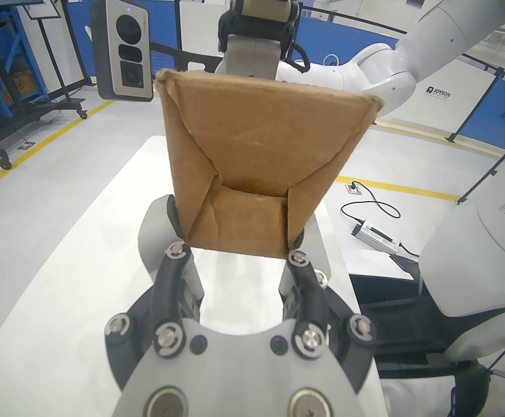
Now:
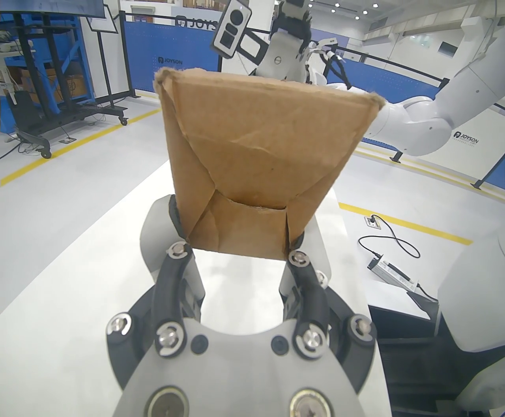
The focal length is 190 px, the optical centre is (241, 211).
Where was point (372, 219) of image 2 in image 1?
[353, 186]
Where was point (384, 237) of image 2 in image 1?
[365, 202]
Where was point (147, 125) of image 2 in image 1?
[110, 115]
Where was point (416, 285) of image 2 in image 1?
[399, 244]
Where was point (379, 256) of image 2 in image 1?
[362, 222]
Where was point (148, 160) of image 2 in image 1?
[117, 154]
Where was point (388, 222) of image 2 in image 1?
[368, 187]
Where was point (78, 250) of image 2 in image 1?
[47, 278]
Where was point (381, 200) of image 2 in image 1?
[360, 165]
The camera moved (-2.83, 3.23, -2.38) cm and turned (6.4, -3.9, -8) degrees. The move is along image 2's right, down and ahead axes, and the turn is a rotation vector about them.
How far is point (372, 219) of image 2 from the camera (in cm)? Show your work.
Same point in image 1: (353, 186)
Lens distortion: small
Corrected for the turn = (353, 186) rotated by (-6.4, 3.9, 8) degrees = (372, 224)
Shift in y = 224 - 219 = 5 px, too small to triangulate
Depth by eye ≈ 159.8 cm
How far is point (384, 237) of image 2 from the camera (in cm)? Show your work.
Same point in image 1: (365, 202)
Lens distortion: too large to triangulate
Depth by eye ≈ 144.6 cm
